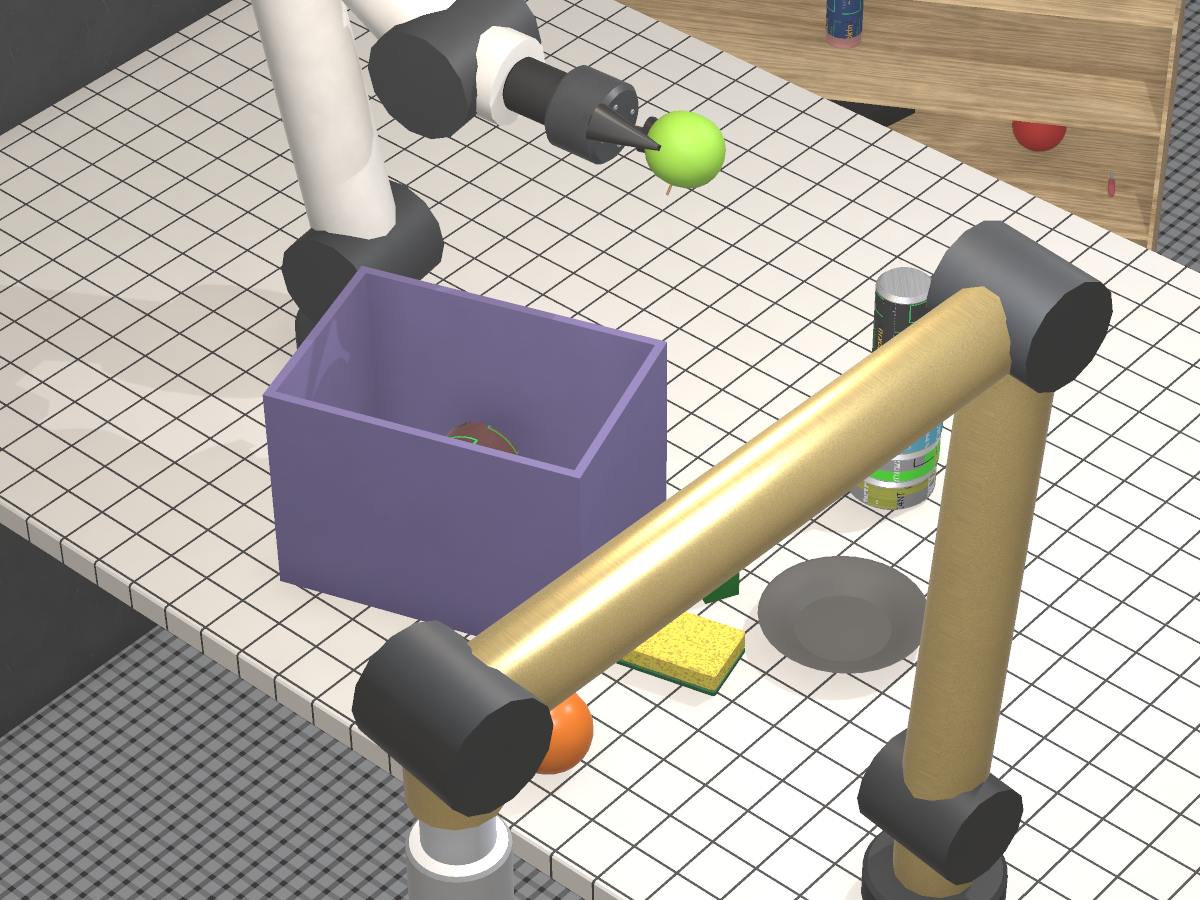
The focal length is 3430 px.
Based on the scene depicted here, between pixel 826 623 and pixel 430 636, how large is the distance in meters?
0.891

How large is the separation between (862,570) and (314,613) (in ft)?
1.632

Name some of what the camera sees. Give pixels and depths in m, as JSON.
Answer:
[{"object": "sponge", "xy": [690, 653], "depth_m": 3.014}]

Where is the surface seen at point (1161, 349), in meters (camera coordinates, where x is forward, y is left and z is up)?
(3.375, -0.553, 0.099)

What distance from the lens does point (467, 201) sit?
3575 mm

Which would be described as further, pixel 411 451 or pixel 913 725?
pixel 411 451

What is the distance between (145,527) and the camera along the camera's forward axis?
3.188m

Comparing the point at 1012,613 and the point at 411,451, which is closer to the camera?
the point at 1012,613

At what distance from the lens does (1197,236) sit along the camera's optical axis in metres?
4.865

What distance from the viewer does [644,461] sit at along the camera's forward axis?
10.051 feet

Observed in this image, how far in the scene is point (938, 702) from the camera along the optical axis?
2.657 m

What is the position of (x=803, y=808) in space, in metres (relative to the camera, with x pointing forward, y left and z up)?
(2.906, -0.173, -0.304)

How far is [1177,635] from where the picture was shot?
10.052 ft

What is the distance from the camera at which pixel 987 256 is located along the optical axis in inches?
96.24

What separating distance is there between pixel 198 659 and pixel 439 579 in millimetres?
1238

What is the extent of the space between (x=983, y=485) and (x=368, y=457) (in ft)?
2.192

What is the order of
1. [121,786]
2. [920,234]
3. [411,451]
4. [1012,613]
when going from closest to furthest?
[1012,613], [411,451], [920,234], [121,786]

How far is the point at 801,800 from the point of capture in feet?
9.558
